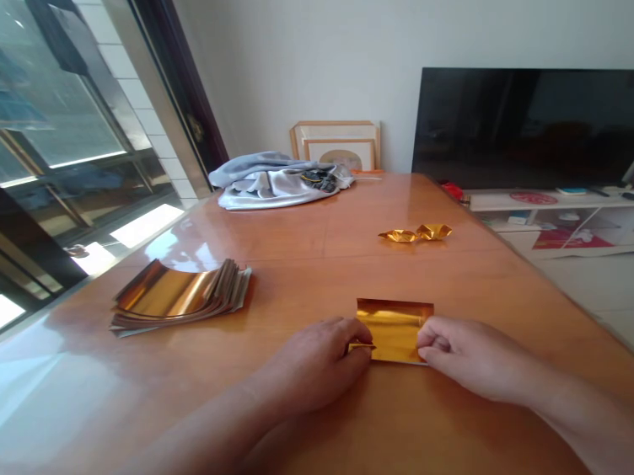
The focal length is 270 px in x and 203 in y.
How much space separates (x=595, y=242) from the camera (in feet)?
4.588

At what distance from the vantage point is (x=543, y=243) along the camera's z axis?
4.930 ft

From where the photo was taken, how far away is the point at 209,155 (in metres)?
1.370

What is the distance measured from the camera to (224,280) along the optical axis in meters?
0.436

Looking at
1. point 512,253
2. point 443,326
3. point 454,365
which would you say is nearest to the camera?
point 454,365

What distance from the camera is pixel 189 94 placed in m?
1.189

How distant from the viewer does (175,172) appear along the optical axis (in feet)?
5.052

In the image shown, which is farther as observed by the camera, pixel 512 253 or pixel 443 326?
pixel 512 253

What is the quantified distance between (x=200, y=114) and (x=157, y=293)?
1168 mm

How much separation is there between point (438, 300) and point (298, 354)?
241mm

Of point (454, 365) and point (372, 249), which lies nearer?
point (454, 365)

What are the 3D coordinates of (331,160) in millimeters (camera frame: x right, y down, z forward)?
(94, -574, 1489)

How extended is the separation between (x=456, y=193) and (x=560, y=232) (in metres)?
1.118

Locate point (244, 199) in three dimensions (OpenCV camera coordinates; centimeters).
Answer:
(-20.9, -15.7, 88.6)

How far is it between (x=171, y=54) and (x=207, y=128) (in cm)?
33.2

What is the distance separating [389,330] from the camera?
0.363 m

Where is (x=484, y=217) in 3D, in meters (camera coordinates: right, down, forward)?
(0.951, -0.152, 1.365)

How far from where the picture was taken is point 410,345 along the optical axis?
0.336 meters

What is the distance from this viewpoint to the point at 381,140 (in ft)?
4.600

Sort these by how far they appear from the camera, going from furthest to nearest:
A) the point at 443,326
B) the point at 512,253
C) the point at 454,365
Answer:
the point at 512,253, the point at 443,326, the point at 454,365

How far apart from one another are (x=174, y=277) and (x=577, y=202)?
71.47 inches

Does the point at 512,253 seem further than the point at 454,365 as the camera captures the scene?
Yes

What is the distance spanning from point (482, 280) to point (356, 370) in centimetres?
29.6
